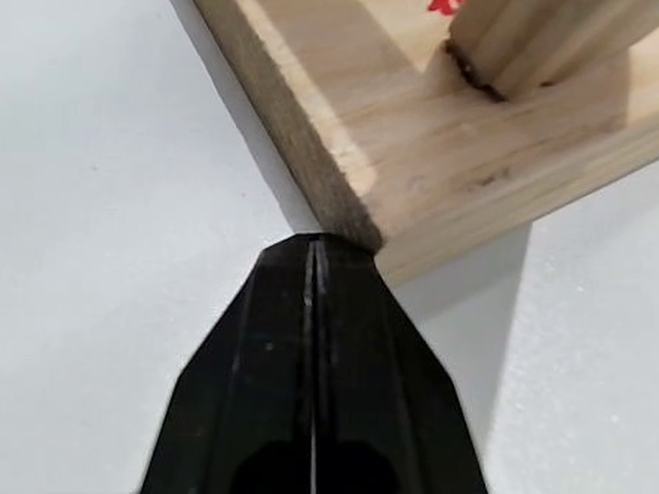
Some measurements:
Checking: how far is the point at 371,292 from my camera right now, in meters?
roughly 0.070 m
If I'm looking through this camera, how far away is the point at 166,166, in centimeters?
roughly 10.8 cm
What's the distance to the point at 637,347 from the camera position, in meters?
roughly 0.104 m
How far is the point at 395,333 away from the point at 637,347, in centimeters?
roughly 7.3 cm
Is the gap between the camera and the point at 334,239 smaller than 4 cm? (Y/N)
N
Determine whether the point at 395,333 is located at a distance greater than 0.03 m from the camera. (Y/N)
Y
